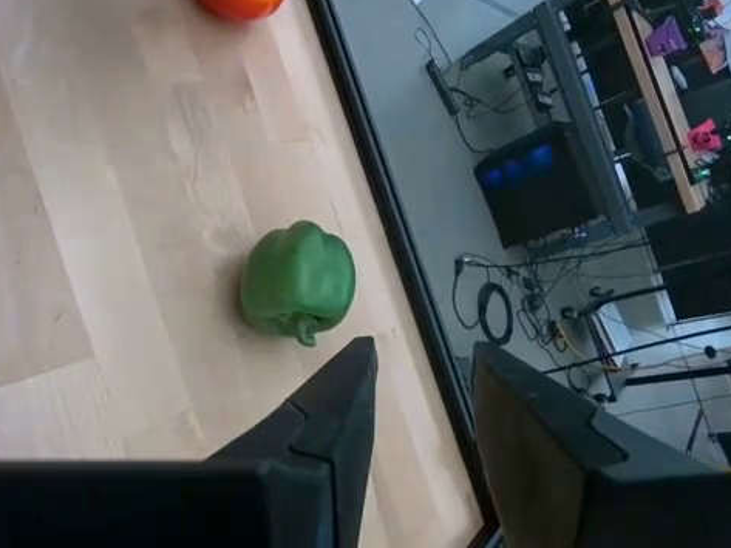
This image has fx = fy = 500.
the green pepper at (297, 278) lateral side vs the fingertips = left
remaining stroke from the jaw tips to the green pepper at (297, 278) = 8.5in
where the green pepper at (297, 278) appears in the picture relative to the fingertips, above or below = above
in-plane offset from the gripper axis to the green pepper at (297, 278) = left by 2.7in, down by 2.6in
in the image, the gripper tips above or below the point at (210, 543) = above
